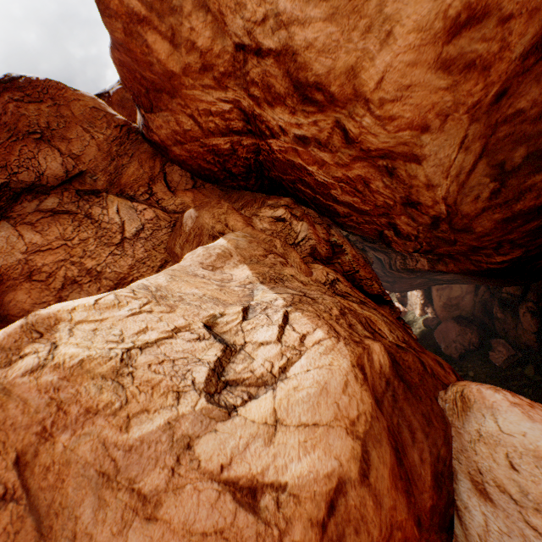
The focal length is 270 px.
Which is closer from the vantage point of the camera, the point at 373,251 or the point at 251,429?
the point at 251,429

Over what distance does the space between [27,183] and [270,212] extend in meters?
14.0

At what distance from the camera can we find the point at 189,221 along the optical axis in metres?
14.2

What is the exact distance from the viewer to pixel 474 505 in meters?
5.14

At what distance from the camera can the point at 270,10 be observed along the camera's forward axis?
27.5 feet

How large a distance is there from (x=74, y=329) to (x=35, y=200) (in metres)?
13.4

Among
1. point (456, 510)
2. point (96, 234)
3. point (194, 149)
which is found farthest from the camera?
point (194, 149)

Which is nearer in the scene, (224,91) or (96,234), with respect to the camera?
(224,91)

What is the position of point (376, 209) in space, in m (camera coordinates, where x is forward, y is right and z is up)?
(13.45, 5.23, 3.05)

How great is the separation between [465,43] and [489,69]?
1.21m

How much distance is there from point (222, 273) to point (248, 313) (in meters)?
3.31

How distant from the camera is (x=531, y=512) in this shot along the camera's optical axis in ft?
14.2

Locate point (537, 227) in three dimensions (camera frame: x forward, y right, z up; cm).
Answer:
(1098, 1080, 177)

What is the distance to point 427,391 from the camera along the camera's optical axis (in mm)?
6359

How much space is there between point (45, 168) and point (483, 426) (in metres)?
22.3

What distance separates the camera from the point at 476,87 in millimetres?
8484

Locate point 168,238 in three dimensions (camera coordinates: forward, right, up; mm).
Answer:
(15406, -5850, 1854)

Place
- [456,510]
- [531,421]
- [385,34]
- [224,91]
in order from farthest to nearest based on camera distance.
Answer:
[224,91]
[385,34]
[456,510]
[531,421]

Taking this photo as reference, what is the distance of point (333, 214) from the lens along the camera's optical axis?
52.0 feet

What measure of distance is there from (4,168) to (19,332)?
16.3 metres

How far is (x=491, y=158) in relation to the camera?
955cm

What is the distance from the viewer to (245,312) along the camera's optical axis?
6.89m

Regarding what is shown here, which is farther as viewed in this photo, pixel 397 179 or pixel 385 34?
pixel 397 179
